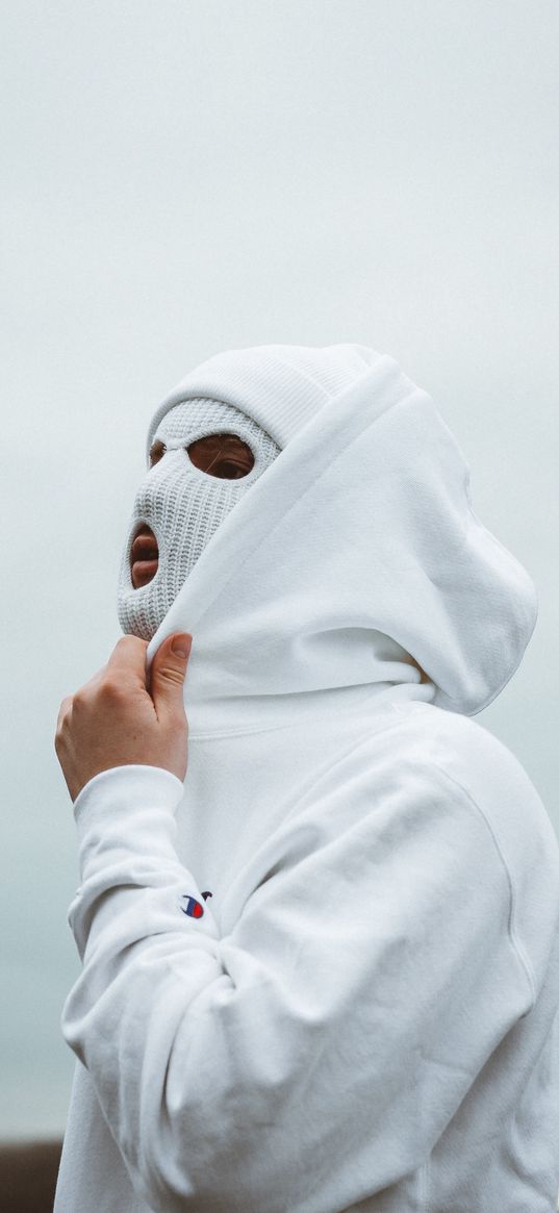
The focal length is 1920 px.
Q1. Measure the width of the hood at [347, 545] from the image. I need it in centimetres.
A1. About 27.1 cm across.

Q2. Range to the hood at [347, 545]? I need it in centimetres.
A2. The hood at [347, 545] sits about 145.4 cm away.

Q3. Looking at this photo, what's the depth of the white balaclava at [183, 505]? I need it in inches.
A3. 58.9 in.

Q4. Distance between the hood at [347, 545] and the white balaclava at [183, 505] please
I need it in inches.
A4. ~5.4 in

